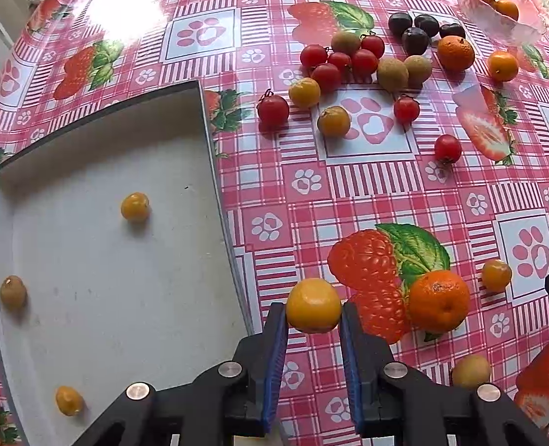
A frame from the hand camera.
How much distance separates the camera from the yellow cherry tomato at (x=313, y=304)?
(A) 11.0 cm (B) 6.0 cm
(A)
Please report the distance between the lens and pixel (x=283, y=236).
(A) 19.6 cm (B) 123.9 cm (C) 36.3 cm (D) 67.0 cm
(A)
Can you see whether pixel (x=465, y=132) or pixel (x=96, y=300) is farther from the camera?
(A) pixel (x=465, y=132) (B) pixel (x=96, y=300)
(A)
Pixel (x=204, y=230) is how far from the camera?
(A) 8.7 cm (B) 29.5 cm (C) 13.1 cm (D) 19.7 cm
(D)
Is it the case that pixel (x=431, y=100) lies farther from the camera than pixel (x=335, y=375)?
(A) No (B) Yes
(B)
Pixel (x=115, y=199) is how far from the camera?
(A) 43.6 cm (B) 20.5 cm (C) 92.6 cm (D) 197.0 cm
(B)
